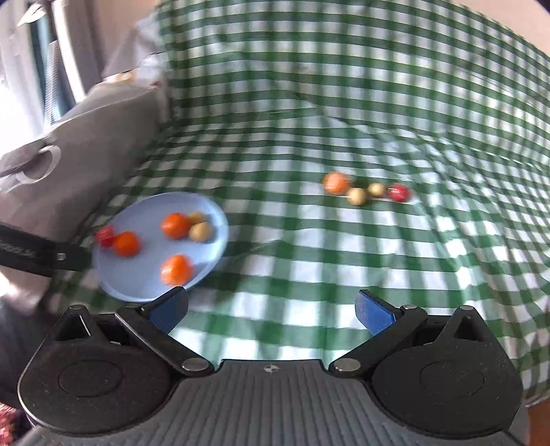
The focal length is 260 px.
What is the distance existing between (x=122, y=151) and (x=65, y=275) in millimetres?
266

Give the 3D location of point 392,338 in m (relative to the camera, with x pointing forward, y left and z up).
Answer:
(0.068, -0.037, -0.033)

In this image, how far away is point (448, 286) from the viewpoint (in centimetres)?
28.3

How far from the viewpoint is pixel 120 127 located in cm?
41.8

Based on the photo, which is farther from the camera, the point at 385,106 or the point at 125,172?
the point at 385,106

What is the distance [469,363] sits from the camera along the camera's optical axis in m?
0.05

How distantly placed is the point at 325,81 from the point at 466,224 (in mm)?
457

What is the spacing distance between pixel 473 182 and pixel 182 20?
837 millimetres

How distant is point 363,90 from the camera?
1.783ft

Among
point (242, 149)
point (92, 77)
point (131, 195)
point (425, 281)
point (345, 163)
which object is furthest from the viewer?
point (92, 77)

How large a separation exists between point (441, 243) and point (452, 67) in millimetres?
500

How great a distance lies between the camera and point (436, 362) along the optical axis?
5.0 cm

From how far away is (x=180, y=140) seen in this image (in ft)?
1.86

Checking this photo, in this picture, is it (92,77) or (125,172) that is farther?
(92,77)

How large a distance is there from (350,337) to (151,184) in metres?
0.43

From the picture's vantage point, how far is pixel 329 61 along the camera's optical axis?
20.53 inches

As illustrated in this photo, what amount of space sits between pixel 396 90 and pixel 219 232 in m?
0.55

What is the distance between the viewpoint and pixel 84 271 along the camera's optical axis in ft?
1.00

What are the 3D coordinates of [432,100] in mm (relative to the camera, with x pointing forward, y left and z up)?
(507, -412, 334)

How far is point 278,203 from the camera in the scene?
1.335ft

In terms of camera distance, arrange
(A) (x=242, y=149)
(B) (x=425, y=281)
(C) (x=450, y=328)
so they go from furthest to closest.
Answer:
(A) (x=242, y=149) → (B) (x=425, y=281) → (C) (x=450, y=328)

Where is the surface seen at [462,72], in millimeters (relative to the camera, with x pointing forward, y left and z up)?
(439, -497, 416)

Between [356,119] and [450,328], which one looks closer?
[450,328]
